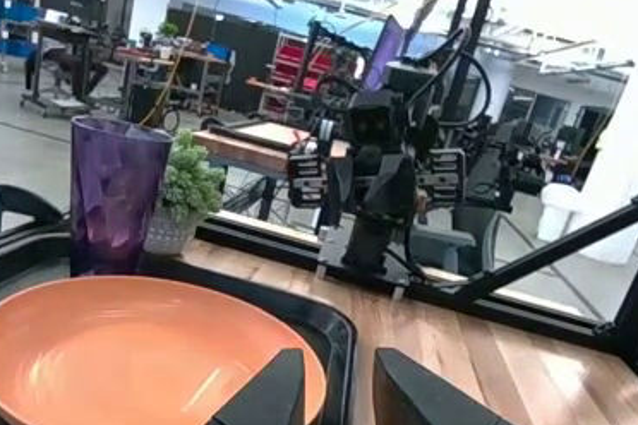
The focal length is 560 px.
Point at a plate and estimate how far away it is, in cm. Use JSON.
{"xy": [112, 357], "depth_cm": 43.8}
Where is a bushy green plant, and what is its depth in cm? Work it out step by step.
Location: (189, 197)
Edges: (187, 223), (200, 146)
Size in the image = sqrt((200 - 187)^2 + (223 - 146)^2) = 78 px
True size: about 9.6 cm
Depth = focal length * true size / size in the image = 560 * 9.6 / 78 = 68.9 cm
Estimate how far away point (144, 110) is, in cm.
514.5
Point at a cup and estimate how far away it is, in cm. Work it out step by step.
Location: (120, 151)
Edges: (71, 196), (158, 196)
Size in the image = 158 - 71 = 87 px
True size: about 7.7 cm
Depth = focal length * true size / size in the image = 560 * 7.7 / 87 = 49.6 cm
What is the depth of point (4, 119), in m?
5.084
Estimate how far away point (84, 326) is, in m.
0.461
